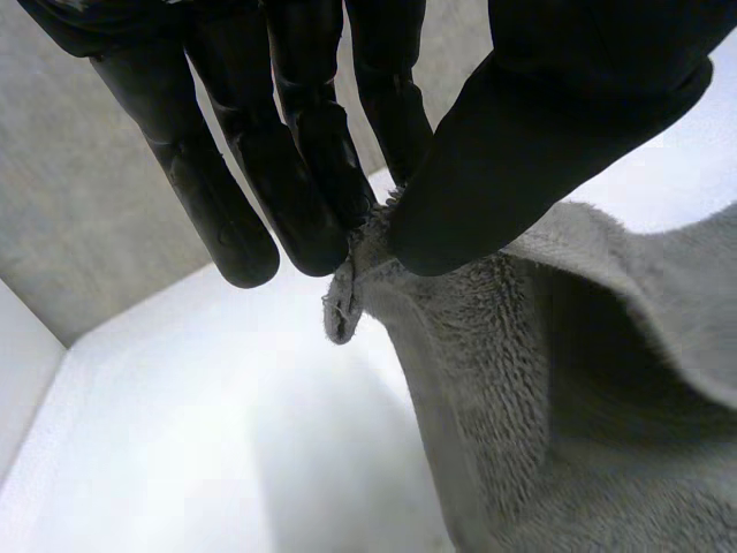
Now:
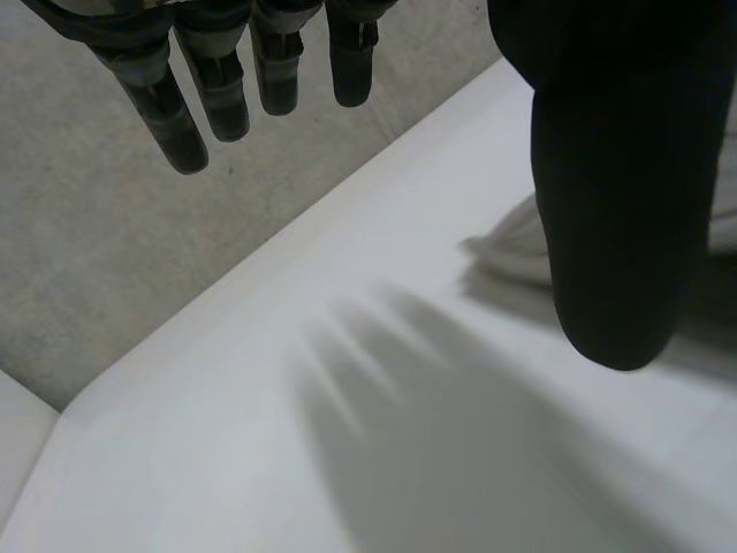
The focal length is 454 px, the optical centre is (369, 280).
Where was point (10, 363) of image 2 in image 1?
[32, 300]
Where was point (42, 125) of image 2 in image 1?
[95, 110]
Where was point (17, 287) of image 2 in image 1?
[50, 238]
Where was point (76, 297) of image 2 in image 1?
[96, 255]
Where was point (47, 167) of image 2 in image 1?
[93, 145]
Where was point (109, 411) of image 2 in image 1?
[118, 353]
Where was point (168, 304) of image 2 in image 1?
[172, 273]
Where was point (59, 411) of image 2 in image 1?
[66, 348]
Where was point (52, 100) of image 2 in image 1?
[107, 91]
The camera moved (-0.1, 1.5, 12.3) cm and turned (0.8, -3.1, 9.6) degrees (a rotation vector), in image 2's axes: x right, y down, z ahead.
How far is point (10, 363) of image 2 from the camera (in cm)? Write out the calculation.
In image 1: (32, 300)
Lens distortion: small
Without the rotation = (32, 300) rotated by (-0.8, 3.1, -9.6) degrees = (76, 357)
Parallax in x = 76 - 10 = 66 px
Pixels from centre = 76 - 369 = -293 px
Depth = (focal length · move right - pixels from centre · move ahead) / parallax = (454 · (-0.1) - (-293) · 12.3) / 66 = (-45.4 - (-3603.9)) / 66 = 3558.5 / 66 = 53.9 cm
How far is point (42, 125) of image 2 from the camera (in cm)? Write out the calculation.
In image 1: (95, 110)
Lens distortion: small
Without the rotation = (95, 110) rotated by (-0.8, 3.1, -9.6) degrees = (106, 167)
Parallax in x = 106 - 42 = 64 px
Pixels from centre = 106 - 369 = -263 px
Depth = (focal length · move right - pixels from centre · move ahead) / parallax = (454 · (-0.1) - (-263) · 12.3) / 64 = (-45.4 - (-3234.9)) / 64 = 3189.5 / 64 = 49.8 cm
